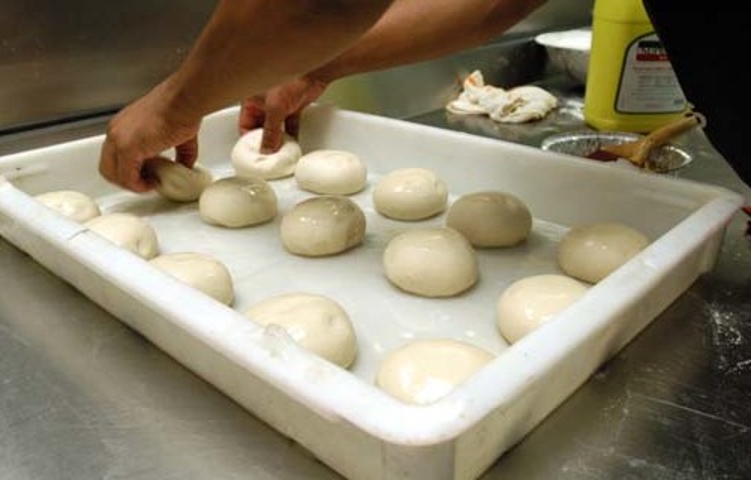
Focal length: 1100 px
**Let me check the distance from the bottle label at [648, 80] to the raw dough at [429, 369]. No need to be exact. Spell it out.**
Seventy-two centimetres

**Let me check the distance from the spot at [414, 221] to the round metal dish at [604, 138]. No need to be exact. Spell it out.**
Thirty-eight centimetres

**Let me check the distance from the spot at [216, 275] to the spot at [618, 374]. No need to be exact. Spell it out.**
Forty-one centimetres

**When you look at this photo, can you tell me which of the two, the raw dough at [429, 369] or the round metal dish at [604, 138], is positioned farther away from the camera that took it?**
The round metal dish

